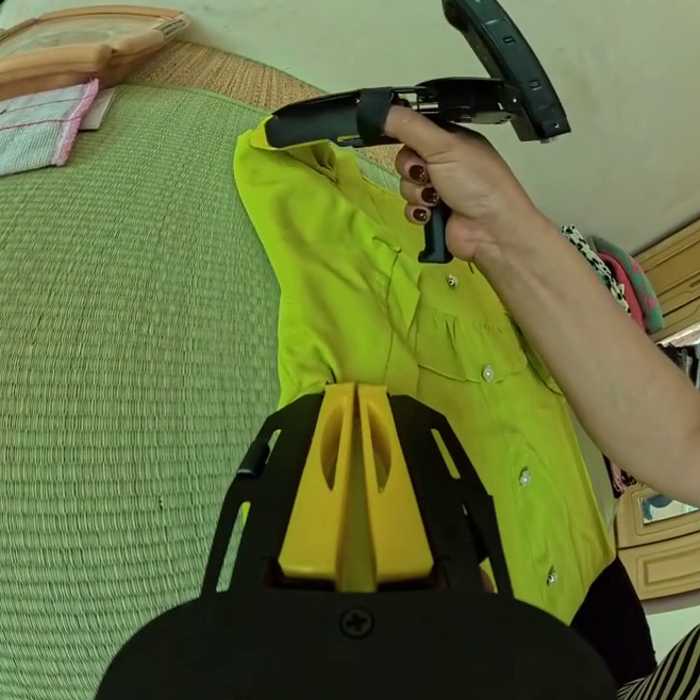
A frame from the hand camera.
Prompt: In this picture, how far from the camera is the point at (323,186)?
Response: About 36.5 cm

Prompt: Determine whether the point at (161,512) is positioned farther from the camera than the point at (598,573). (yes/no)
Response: No

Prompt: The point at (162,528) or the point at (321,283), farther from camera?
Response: The point at (321,283)

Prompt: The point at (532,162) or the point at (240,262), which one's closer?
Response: The point at (240,262)

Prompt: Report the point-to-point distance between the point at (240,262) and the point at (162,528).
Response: About 23.3 cm

